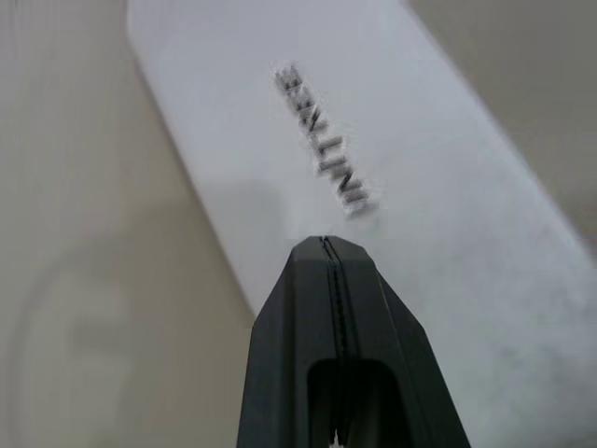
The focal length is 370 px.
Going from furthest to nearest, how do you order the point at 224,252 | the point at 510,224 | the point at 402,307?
the point at 224,252 → the point at 510,224 → the point at 402,307

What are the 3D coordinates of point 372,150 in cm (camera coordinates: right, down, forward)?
(2.2, -2.2, 10.7)

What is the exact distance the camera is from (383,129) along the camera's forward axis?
0.350ft

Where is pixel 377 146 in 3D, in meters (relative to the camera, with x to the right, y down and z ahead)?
(0.023, -0.023, 0.106)

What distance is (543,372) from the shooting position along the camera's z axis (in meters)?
0.09

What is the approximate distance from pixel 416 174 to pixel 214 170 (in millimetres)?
73

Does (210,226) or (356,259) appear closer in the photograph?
(356,259)

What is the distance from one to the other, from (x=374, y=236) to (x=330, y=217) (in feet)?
0.05

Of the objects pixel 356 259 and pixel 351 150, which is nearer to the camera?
pixel 356 259

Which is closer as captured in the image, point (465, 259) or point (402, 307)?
point (402, 307)

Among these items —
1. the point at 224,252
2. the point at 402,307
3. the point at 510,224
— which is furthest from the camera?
the point at 224,252

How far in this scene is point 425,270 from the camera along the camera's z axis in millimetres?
97

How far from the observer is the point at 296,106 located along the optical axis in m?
0.12

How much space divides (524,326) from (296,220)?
67mm

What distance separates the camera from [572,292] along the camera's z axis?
0.282 feet

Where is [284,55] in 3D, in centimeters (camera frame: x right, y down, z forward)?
(-0.4, -5.7, 12.3)

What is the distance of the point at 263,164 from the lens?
12.4 centimetres

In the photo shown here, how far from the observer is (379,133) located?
0.11 metres

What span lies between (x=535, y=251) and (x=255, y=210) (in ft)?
0.27

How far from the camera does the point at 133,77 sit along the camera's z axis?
17.7cm

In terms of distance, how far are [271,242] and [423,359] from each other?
0.223 ft

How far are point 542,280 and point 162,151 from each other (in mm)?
146

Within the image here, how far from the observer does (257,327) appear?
2.67 inches
